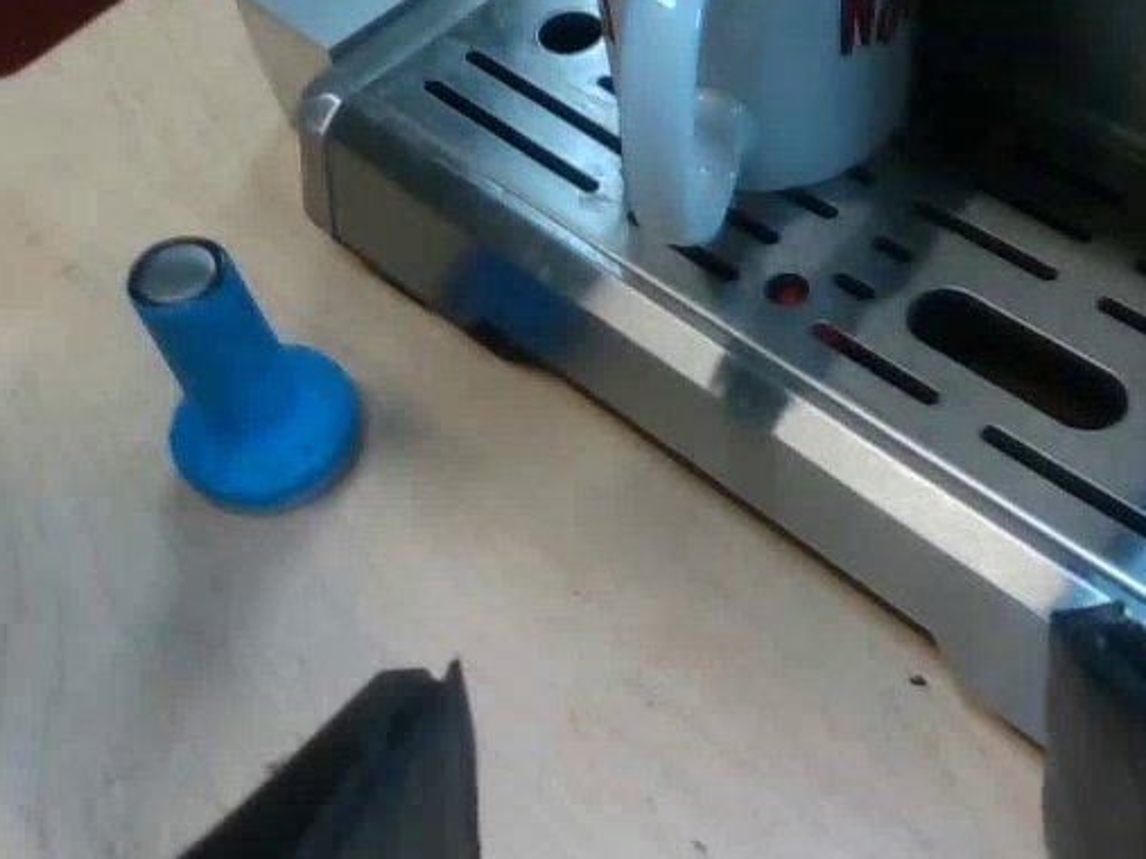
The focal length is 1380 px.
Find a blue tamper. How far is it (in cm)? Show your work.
Pixel: (242, 396)
Edges: (127, 287), (329, 488)
Span in pixels = √((329 - 127)² + (488 - 287)²) = 285 px
True span ≈ 7.4 cm
Depth = focal length × true span / span in pixels = 1380 × 7.4 / 285 = 35.8 cm
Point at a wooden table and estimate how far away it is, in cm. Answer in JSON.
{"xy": [667, 656], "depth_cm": 34.1}
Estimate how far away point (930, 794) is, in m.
0.32
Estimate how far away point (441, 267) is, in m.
0.38
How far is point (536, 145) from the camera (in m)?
0.37
